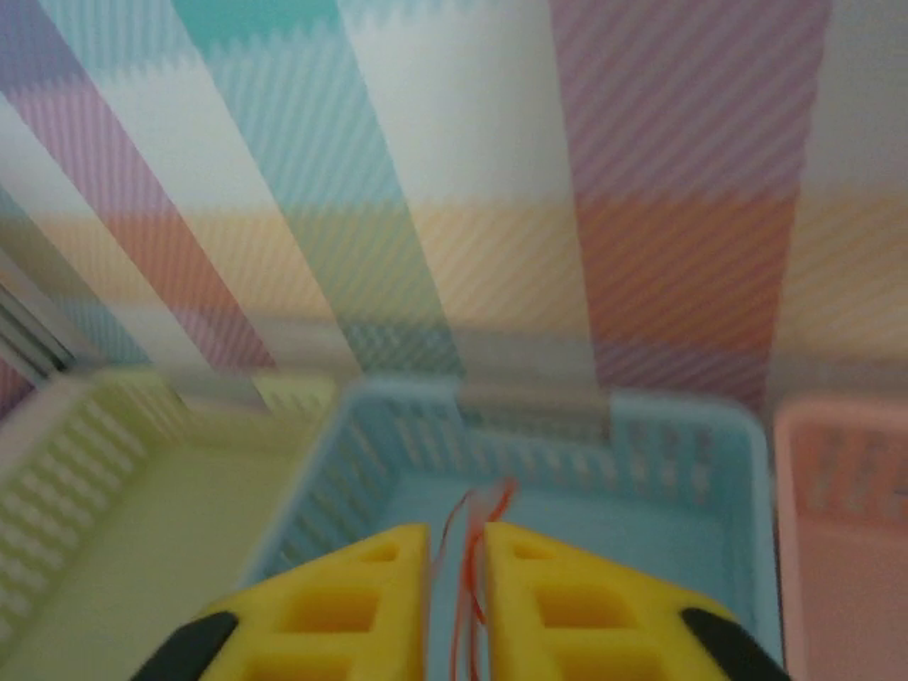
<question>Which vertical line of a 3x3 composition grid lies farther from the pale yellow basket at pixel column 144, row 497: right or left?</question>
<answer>Right.</answer>
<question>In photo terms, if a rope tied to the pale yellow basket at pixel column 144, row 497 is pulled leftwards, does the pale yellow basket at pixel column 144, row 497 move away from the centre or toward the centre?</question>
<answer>Away from the centre.</answer>
